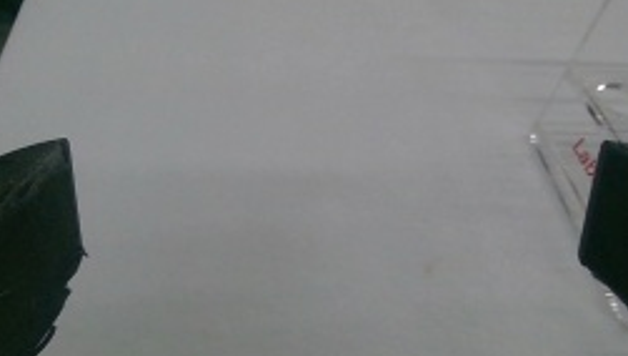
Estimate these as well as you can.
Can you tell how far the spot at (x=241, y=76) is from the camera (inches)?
About 8.7 in.
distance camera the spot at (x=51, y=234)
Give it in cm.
About 7.7 cm.
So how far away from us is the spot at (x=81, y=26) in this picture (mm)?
About 229 mm.
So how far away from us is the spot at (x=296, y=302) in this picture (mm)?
About 159 mm.
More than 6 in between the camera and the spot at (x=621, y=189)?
No.
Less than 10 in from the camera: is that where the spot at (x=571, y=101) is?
Yes.
